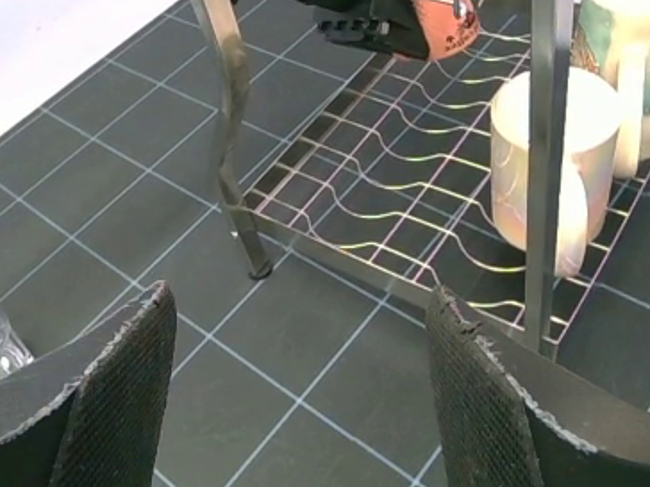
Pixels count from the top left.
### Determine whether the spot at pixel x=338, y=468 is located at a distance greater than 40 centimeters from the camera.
yes

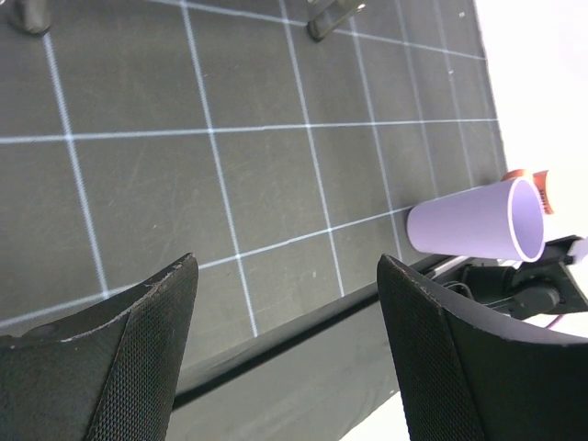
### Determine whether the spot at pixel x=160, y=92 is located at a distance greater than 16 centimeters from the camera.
yes

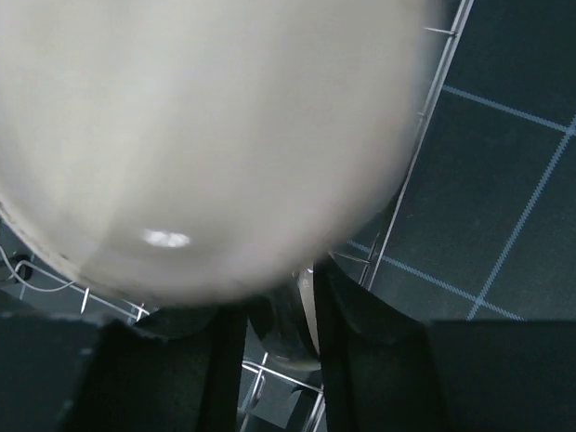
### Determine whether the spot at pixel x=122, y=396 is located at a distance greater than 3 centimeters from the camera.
yes

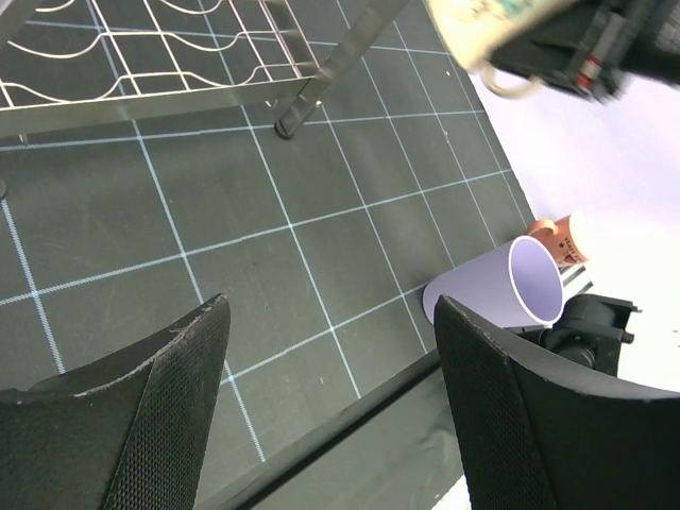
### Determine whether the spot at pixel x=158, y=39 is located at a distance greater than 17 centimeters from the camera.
yes

